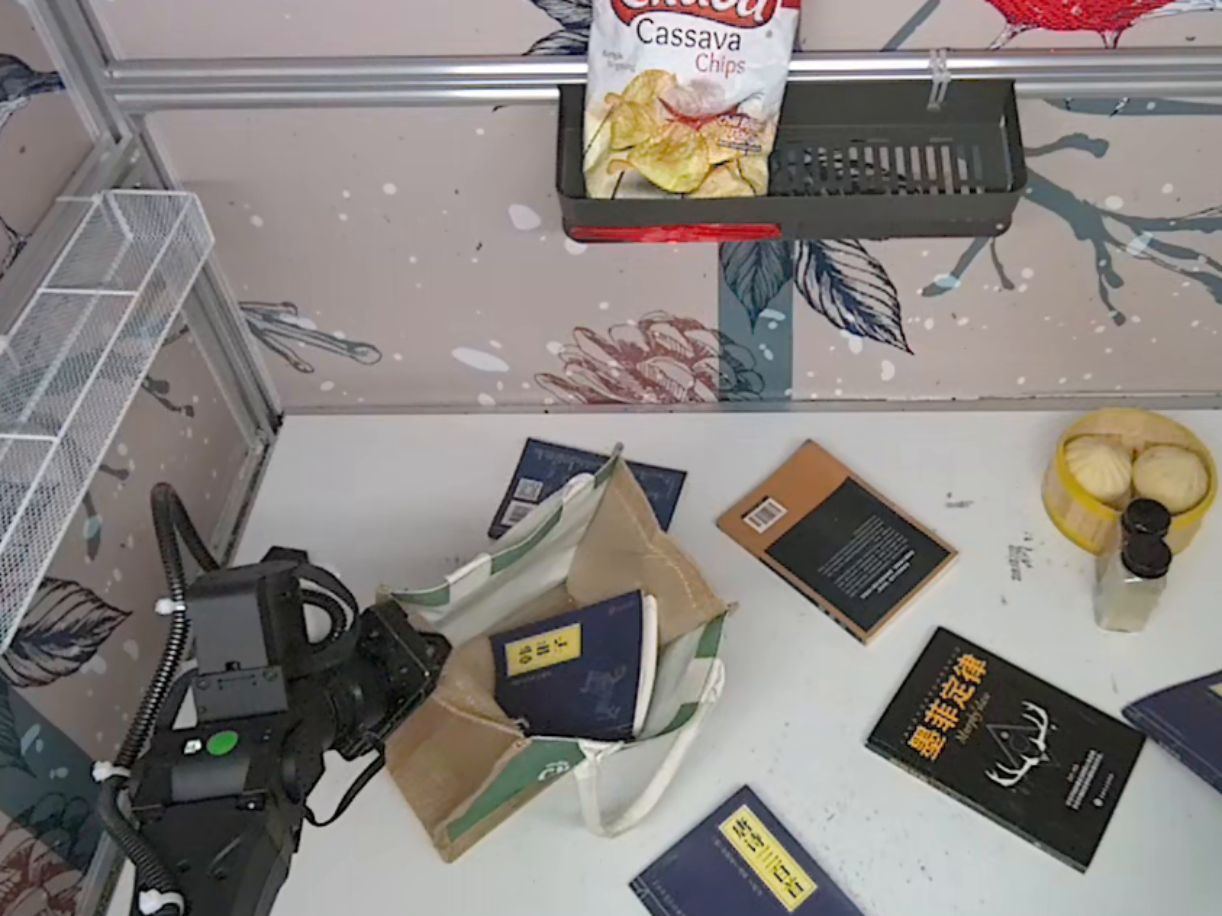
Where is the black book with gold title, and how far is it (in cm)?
(1054, 770), 92.5 cm
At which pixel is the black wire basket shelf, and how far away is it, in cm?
(898, 158), 95.8 cm
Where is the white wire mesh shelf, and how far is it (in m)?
(38, 373), 0.832 m
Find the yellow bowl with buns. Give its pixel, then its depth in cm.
(1099, 463), 109.5 cm
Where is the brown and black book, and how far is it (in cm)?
(812, 518), 111.5 cm
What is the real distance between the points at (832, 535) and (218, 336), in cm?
70.6
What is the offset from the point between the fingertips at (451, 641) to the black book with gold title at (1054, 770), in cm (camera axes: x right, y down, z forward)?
50.0, 13.0, 11.9
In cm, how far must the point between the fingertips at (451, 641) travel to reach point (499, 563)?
7.0
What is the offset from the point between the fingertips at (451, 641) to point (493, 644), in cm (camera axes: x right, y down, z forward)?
-0.7, 2.8, 18.7
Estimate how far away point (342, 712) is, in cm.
66.1
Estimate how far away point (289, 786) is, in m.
0.558
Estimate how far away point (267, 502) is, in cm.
117.6
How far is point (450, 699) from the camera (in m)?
0.758
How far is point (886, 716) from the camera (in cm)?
96.4
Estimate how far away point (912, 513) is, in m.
1.124
